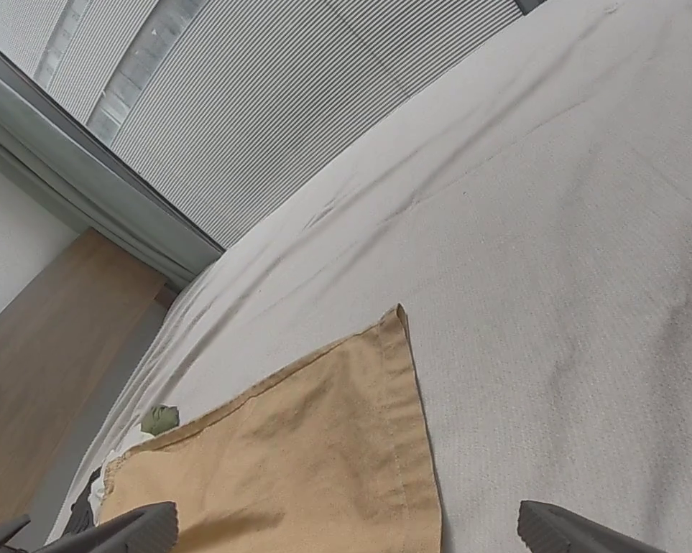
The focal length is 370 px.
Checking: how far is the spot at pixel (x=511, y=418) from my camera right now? Looks like 172 mm.
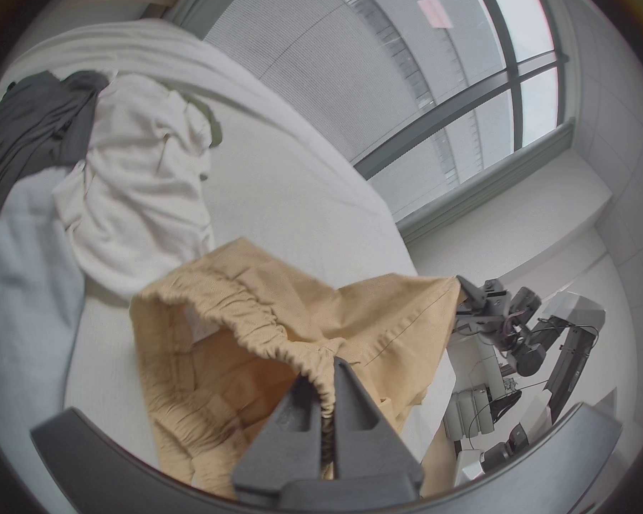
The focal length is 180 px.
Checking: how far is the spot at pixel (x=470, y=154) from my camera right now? Looks like 1262 mm.
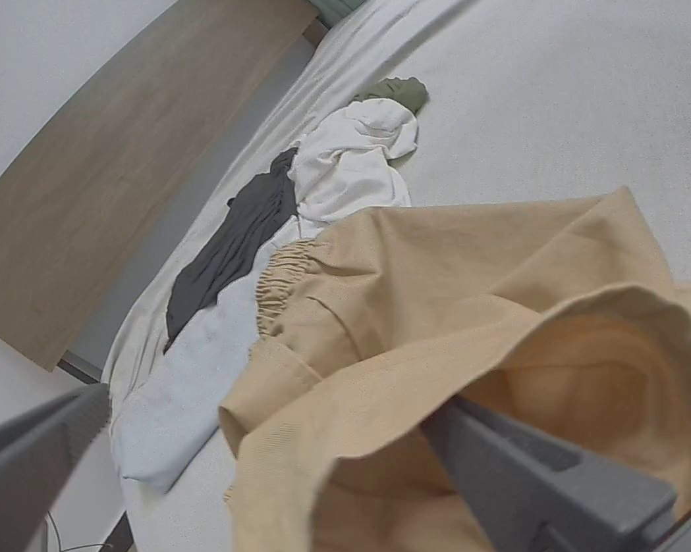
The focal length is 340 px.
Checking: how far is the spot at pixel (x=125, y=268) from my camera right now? Looks like 759 mm.
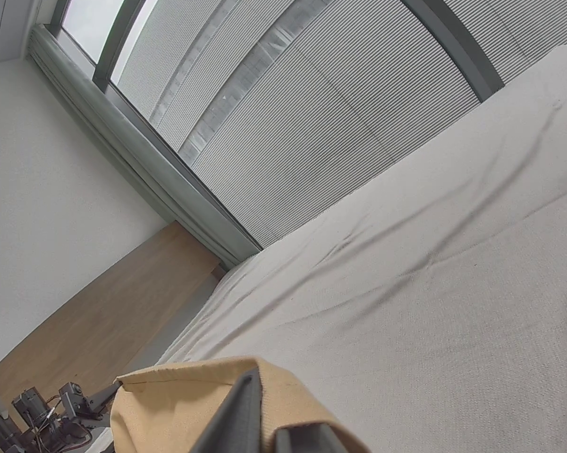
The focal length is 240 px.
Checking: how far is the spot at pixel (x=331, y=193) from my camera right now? Looks like 1223 mm.
